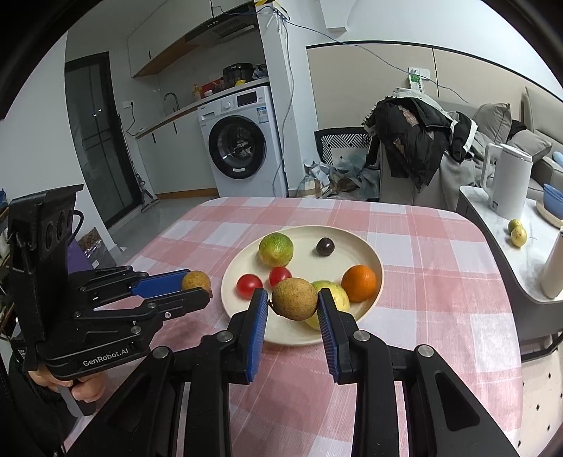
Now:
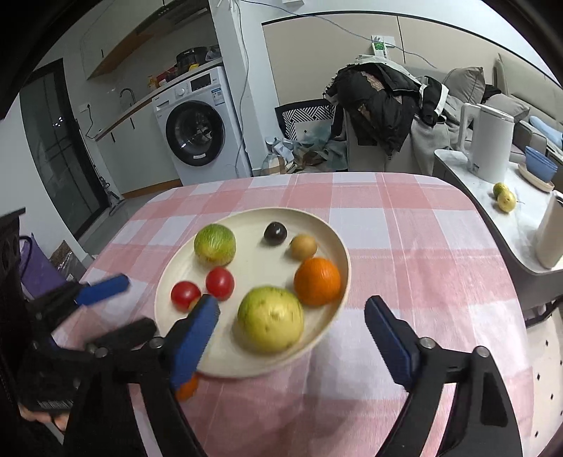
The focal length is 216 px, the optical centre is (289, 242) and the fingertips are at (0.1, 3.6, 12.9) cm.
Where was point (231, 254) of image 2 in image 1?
[289, 258]
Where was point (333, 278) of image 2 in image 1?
[372, 281]
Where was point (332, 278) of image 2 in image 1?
[371, 281]
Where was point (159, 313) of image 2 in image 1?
[226, 298]
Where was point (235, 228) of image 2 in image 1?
[293, 239]
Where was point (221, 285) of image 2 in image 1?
[283, 279]
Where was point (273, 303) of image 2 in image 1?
[333, 291]
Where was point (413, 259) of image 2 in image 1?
[430, 276]
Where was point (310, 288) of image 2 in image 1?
[355, 286]
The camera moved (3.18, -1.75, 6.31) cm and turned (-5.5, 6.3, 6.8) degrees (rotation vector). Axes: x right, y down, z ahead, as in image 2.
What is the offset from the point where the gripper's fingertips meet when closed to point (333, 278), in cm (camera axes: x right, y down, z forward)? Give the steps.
Same point in image 1: (372, 281)
Lens distortion: small
Without the rotation = (372, 281) rotated by (5.5, -6.3, -6.8) degrees = (348, 251)
Disparity in y = 251 − 278 = -27 px
Pixels from centre = 251 − 242 = 9 px
Depth = (focal length × move down − pixels from centre × move ahead) / disparity = (216 × (-1.75) − 9 × 6.31) / (-27) = (-378 − 56.79) / (-27) = -434.79 / (-27) = 16.1 cm
Right of the camera = (x − centre x) × depth / focal length = (333 − 289) × 16.1 / 216 = 3.3 cm
Down from the camera = (y − centre y) × depth / focal length = (278 − 242) × 16.1 / 216 = 2.7 cm
From the fingertips = (right, down, depth) − fingertips = (3.3, 2.7, 16.1) − (0.1, 3.6, 12.9) = (3.2, -0.9, 3.2) cm
Between the fingers? no
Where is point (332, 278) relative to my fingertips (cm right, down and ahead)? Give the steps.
Same point in image 1: (371, 281)
Lens distortion: small
Without the rotation = (371, 281) rotated by (5.5, -6.3, -6.8) degrees = (347, 251)
Disparity in y = 251 − 278 = -27 px
Pixels from centre = 251 − 242 = 9 px
Depth = (focal length × move down − pixels from centre × move ahead) / disparity = (216 × (-1.75) − 9 × 6.31) / (-27) = (-378 − 56.79) / (-27) = -434.79 / (-27) = 16.1 cm
Right of the camera ≈ 3.3 cm
Down from the camera ≈ 2.8 cm
From the fingertips = (right, down, depth) − fingertips = (3.3, 2.8, 16.1) − (0.1, 3.6, 12.9) = (3.2, -0.8, 3.2) cm
Between the fingers? no
